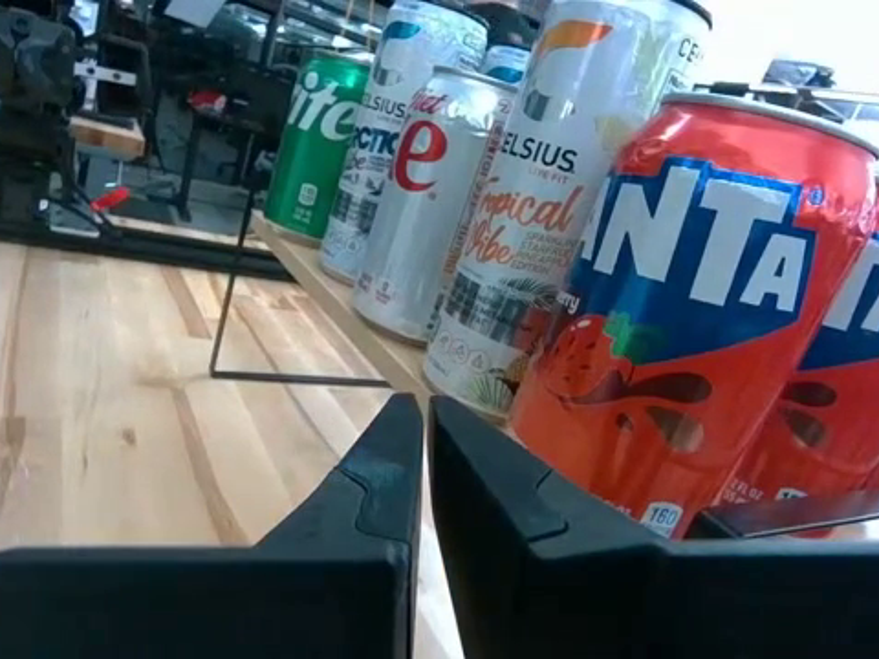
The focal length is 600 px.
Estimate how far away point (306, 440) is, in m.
0.450
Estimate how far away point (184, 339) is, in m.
0.541
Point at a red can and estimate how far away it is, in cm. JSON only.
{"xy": [726, 231], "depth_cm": 13.6}
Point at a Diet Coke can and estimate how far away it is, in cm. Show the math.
Pixel: (458, 107)
Edges: (382, 326), (471, 72)
Span in pixels = sqrt((471 - 382)^2 + (326 - 72)^2) = 269 px
Physical span ≈ 11.5 cm
Depth = focal length * physical span / span in pixels = 600 * 11.5 / 269 = 25.7 cm
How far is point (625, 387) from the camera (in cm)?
15.2
